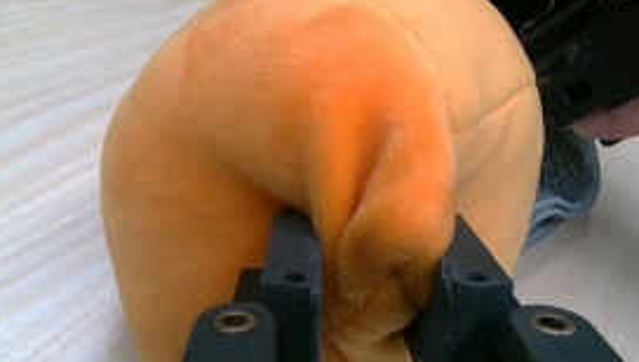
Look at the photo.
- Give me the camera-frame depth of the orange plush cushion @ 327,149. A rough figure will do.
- 8 centimeters
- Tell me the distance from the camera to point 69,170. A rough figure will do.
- 20 centimeters
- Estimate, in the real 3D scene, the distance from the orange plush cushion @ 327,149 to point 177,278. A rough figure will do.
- 4 centimeters
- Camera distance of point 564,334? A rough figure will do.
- 7 centimeters
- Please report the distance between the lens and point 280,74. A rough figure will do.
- 8 centimeters
